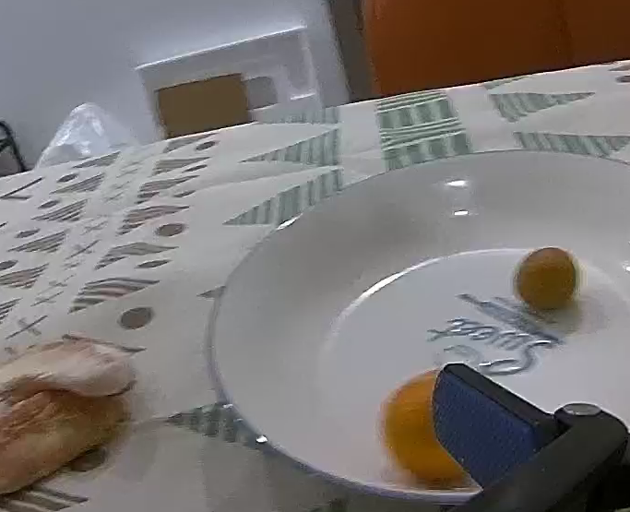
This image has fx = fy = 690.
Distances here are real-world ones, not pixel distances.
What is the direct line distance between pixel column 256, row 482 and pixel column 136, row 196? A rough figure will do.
about 297 mm

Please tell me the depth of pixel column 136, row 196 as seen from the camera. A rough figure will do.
about 486 mm

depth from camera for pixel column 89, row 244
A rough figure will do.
about 439 mm

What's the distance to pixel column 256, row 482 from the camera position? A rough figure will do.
about 239 mm

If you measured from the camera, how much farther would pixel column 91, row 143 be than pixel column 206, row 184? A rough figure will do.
about 1211 mm

